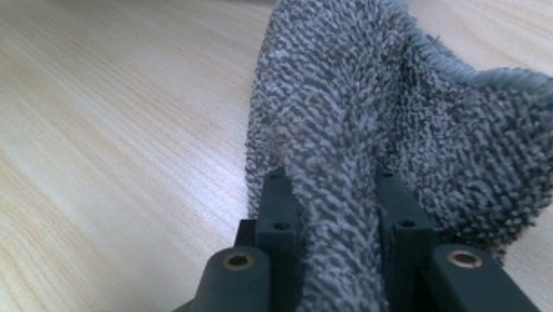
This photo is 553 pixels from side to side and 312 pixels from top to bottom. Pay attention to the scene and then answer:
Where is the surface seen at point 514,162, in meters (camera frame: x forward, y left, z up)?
(0.076, -0.047, -0.001)

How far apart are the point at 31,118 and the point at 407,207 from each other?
0.500 ft

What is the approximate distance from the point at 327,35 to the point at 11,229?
12.3 cm

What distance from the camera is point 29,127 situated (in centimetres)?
16.0

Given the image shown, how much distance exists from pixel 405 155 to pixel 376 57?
25 millimetres

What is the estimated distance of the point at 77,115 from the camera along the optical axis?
160 mm

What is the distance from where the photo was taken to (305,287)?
73 millimetres

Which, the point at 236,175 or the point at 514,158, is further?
the point at 236,175

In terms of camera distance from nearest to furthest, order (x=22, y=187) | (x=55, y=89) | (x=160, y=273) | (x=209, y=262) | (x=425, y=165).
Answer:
(x=209, y=262) → (x=425, y=165) → (x=160, y=273) → (x=22, y=187) → (x=55, y=89)

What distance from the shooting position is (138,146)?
0.148m

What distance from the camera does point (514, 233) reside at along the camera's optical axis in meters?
0.083

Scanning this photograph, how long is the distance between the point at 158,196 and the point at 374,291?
0.288 feet

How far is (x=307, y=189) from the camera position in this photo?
8.4 cm

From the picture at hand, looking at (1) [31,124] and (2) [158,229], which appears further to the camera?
(1) [31,124]

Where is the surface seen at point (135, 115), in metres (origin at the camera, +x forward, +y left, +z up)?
(0.156, 0.054, 0.016)

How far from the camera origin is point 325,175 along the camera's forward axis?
0.084 m

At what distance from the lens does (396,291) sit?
0.234ft

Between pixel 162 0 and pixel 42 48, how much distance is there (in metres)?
0.057

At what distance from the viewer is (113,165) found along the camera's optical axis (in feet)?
0.475

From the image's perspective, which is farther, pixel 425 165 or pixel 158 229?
pixel 158 229

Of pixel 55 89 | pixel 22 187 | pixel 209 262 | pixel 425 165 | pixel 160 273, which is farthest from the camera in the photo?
pixel 55 89

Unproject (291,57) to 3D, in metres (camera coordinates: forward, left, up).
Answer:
(0.099, -0.004, 0.024)
